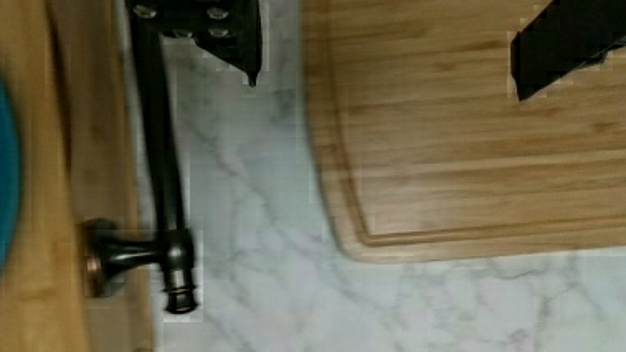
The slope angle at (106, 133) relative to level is 89 degrees.
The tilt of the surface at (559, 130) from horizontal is 2 degrees.
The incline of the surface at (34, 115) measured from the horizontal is 2 degrees.
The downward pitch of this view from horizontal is 87 degrees.
